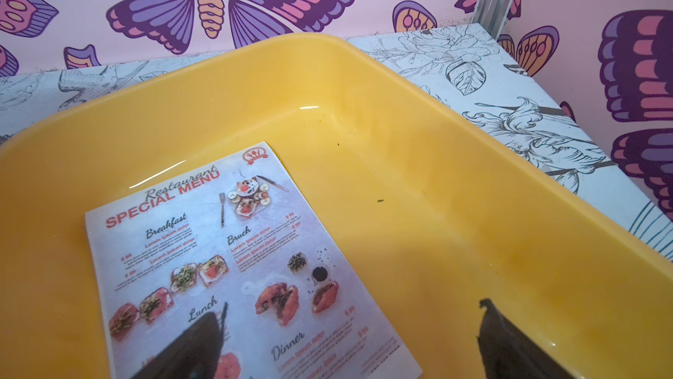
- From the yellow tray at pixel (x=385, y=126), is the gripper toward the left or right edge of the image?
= left
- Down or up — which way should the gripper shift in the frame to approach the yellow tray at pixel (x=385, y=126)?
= up
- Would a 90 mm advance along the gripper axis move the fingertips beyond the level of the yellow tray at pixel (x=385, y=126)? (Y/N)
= N.
